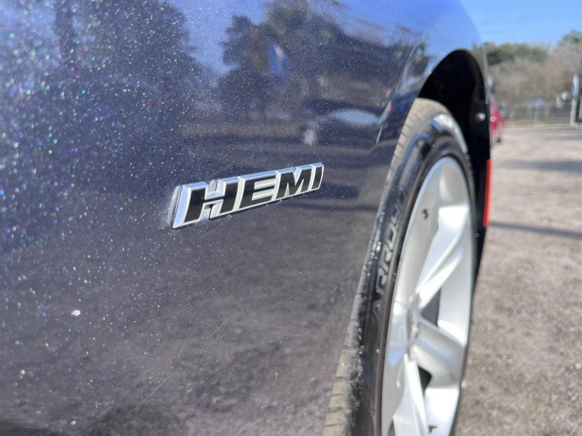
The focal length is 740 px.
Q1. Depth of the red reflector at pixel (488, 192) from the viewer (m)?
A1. That's 1.465 m.

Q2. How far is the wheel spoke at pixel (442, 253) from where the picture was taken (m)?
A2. Close to 1.258 m.

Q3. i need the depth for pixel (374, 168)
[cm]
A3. Somewhere near 95.3 cm.

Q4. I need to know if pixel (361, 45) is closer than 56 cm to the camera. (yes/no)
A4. no

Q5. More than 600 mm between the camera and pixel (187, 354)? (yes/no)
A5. yes

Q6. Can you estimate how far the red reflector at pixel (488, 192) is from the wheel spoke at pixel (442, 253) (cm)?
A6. Roughly 27.0 cm in a straight line.

